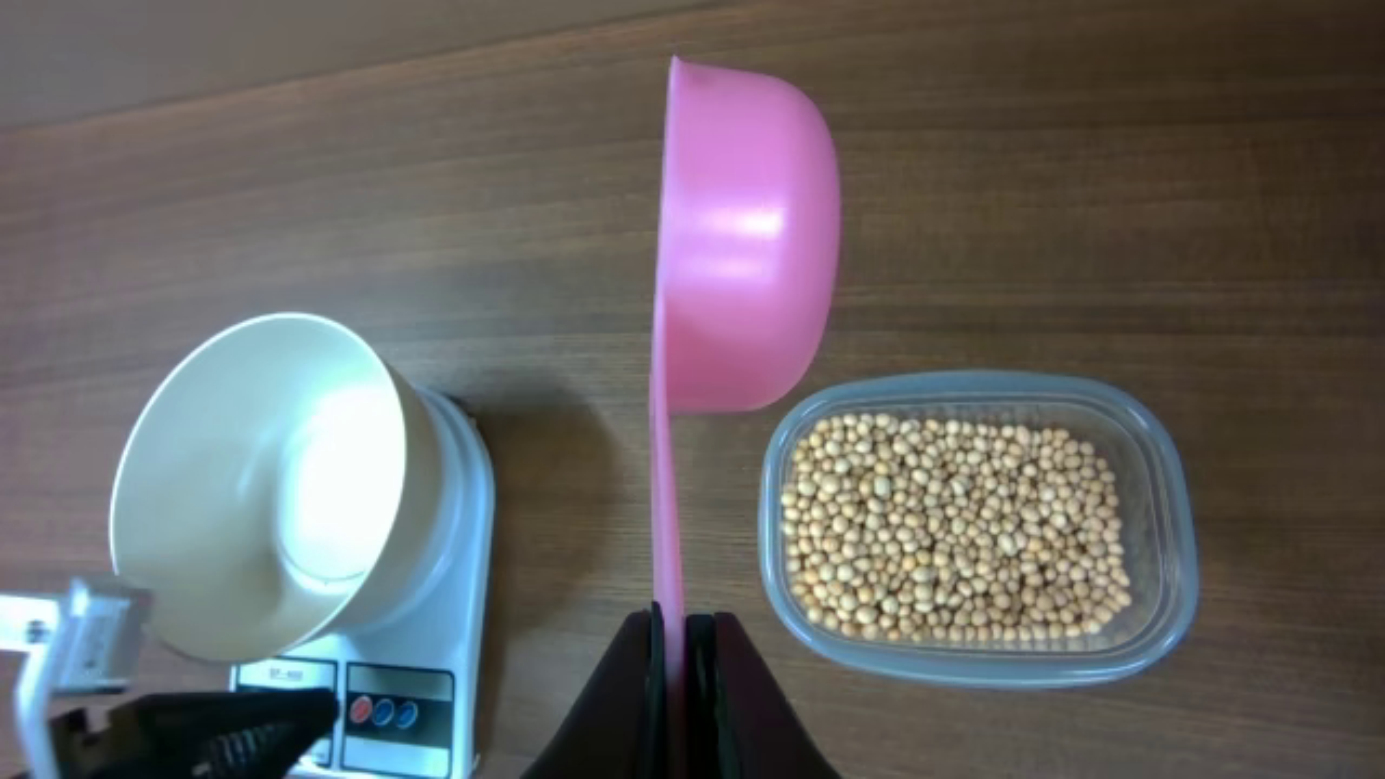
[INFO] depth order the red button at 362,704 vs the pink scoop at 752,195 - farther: the red button
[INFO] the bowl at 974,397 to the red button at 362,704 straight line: 34.7 centimetres
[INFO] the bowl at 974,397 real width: 15.9 centimetres
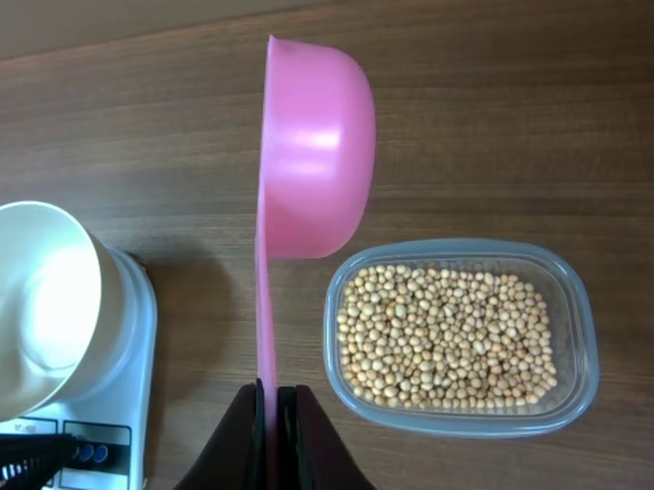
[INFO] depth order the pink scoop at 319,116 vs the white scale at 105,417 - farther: the white scale
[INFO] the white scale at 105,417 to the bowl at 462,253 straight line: 31.1 centimetres
